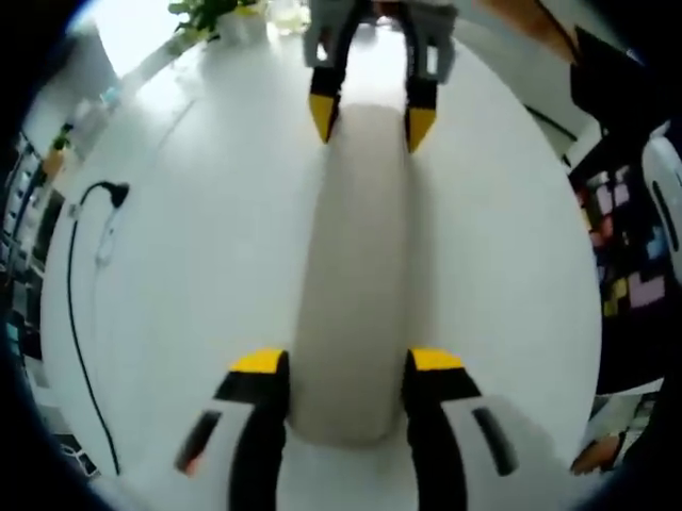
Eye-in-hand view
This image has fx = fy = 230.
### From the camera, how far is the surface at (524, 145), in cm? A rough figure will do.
19 centimeters

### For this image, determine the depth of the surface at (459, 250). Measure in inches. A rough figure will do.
6 inches

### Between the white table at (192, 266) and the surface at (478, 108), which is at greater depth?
The surface at (478, 108)

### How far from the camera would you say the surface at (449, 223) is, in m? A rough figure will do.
0.15 meters

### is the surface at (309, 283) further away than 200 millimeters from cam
No

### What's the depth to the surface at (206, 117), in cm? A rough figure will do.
21 centimeters

